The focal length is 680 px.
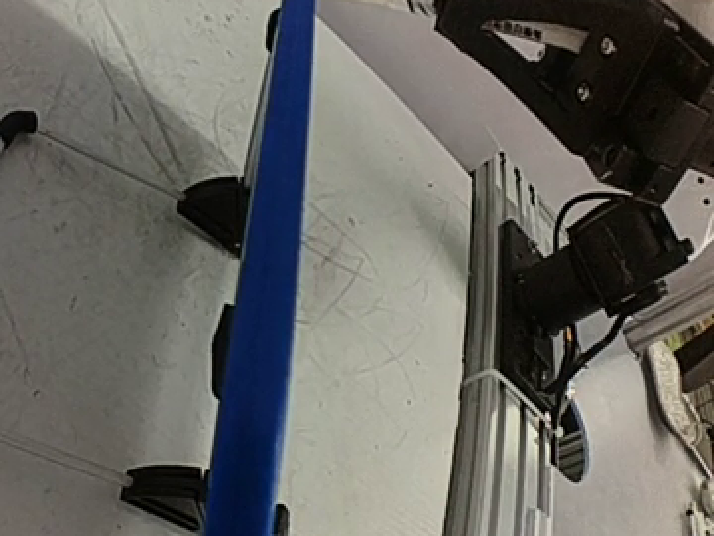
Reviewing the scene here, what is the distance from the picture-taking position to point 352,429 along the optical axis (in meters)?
0.38

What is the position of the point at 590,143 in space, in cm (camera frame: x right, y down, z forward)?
(9.4, -4.8, 25.7)

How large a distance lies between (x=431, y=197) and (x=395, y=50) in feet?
0.55

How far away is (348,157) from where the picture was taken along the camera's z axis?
52.1 cm

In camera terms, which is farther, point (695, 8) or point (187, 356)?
point (187, 356)

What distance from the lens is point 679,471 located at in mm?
816

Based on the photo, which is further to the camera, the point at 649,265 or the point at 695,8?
the point at 649,265

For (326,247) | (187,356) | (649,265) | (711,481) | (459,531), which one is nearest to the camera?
(187,356)

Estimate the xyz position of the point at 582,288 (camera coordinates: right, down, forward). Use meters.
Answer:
(0.188, 0.018, 0.544)

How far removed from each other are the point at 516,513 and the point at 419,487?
94 mm

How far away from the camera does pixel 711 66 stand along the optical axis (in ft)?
0.72

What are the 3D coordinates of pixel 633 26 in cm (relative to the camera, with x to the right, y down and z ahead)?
(10.6, -8.7, 22.8)

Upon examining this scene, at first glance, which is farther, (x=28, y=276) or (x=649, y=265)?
(x=649, y=265)

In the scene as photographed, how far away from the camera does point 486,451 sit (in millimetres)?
451

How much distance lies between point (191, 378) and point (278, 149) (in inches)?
9.49

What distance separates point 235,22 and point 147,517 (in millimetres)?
377

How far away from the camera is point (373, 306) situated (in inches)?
17.73

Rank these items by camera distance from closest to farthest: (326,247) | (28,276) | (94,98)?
1. (28,276)
2. (94,98)
3. (326,247)

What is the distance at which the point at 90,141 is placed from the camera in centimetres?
32.4

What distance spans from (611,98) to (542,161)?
49.4 centimetres

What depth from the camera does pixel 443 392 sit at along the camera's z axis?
46.6 cm

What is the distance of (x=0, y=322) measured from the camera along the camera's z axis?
24.3 centimetres

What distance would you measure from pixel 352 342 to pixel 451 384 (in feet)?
0.34
